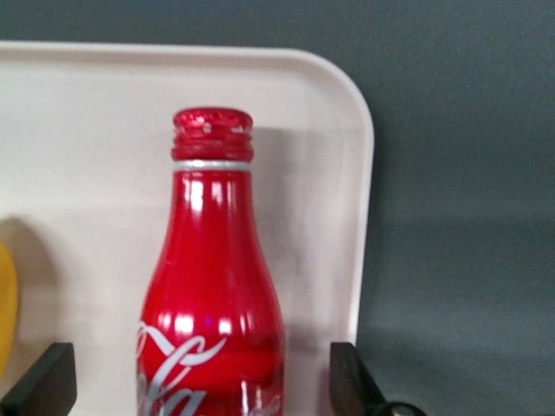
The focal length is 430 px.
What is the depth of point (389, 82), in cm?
17.9
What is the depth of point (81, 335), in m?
0.194
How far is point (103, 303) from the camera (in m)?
0.193
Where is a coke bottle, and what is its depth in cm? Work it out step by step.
Location: (211, 320)
Endpoints: (148, 288), (274, 288)
Size in pixels = 274 - 148 = 126 px
Real size ~ 4.3 cm
Depth = focal length * real size / size in pixels = 430 * 4.3 / 126 = 14.7 cm
